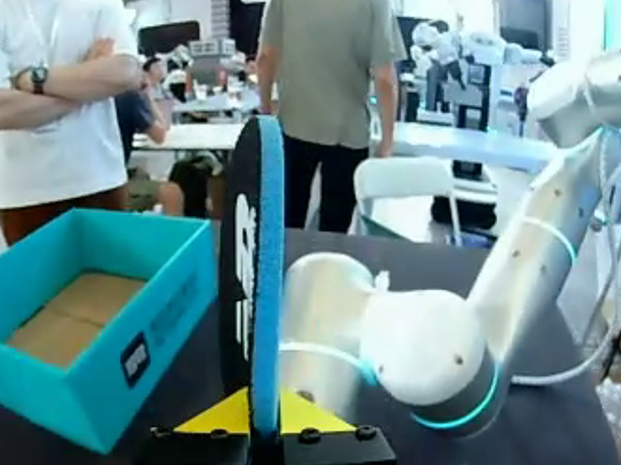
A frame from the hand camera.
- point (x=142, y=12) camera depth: 6.02 m
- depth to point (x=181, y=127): 2.27 m
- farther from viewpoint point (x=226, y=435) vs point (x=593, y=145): Point (x=593, y=145)
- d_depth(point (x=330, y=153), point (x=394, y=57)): 0.23 m
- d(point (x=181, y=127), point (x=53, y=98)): 1.56 m
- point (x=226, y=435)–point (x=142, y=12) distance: 7.82 m
